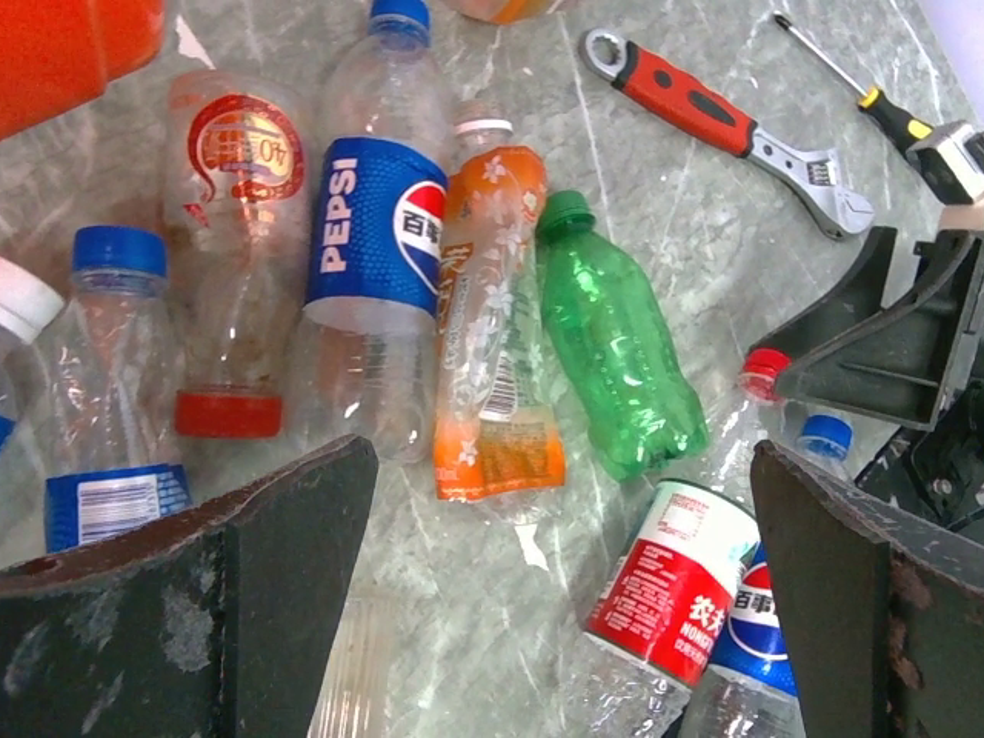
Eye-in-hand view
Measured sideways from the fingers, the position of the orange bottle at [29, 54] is 20.4 centimetres to the left.
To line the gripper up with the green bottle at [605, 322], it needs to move 1.4 centimetres to the right.
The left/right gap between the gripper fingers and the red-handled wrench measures 4.9 centimetres to the right.
